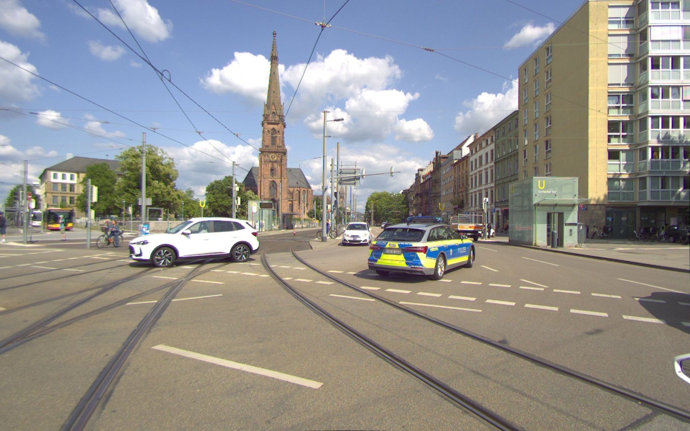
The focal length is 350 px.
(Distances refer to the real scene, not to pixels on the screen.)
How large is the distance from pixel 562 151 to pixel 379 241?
38175 mm

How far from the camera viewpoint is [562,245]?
19.5m

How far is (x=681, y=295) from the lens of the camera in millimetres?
7122

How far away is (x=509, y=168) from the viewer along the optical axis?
5276cm

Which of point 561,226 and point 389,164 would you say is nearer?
point 561,226

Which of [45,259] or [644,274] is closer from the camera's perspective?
[644,274]

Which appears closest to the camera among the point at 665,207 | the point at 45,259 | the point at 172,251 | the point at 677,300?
the point at 677,300

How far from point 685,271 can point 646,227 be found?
25991 mm

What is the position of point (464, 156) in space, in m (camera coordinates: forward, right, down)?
(75.74, 25.01, -12.61)

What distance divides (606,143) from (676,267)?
28.5 metres

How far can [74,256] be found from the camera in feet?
47.0

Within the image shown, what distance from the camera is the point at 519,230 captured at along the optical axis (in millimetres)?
27678

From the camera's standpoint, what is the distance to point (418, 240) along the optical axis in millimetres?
8576

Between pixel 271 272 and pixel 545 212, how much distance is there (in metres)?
19.0

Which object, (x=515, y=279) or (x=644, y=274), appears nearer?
(x=515, y=279)

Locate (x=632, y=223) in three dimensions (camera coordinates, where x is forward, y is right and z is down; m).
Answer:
(34.58, 27.84, 0.47)

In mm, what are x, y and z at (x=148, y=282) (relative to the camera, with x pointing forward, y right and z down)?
(8436, -4740, 1473)

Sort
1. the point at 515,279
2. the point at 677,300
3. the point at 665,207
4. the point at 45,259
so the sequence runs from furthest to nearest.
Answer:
the point at 665,207 > the point at 45,259 > the point at 515,279 > the point at 677,300

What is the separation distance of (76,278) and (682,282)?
15277 millimetres

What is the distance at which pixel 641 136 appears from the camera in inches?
1320

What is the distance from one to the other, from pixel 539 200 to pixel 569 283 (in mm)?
15792

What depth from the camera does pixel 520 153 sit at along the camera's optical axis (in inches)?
1928

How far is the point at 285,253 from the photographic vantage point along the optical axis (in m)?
15.8
